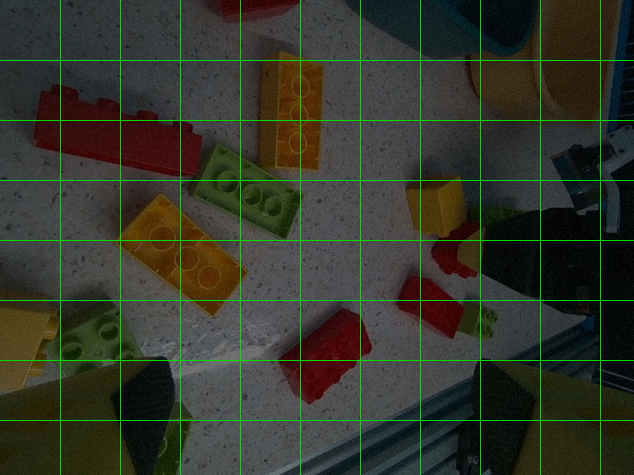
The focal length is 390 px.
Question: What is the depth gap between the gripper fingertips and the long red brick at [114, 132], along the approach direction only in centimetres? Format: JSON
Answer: {"estimate_cm": 9}

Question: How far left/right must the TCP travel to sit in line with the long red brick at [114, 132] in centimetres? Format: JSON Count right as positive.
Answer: {"right_cm": -9}

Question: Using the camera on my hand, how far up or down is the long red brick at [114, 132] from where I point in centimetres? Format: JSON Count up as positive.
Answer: {"up_cm": 4}

